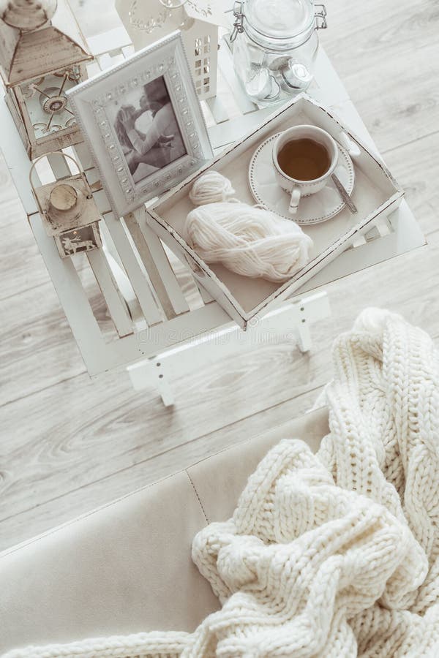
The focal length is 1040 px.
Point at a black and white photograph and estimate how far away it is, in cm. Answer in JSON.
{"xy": [143, 123], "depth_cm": 142.9}
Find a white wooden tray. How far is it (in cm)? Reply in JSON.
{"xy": [323, 235], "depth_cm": 148.5}
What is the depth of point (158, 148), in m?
1.457
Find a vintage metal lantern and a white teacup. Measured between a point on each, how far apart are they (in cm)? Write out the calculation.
Vintage metal lantern: at (69, 211), depth ≈ 142.7 cm
White teacup: at (297, 183), depth ≈ 144.3 cm
Difference across the image ≈ 31.6 cm
Depth difference = 144.3 - 142.7 = 1.6 cm
Total distance = √(difference across the image² + depth difference²) = √(31.6² + 1.6²) = 31.6 cm
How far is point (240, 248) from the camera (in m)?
1.411
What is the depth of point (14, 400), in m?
1.885
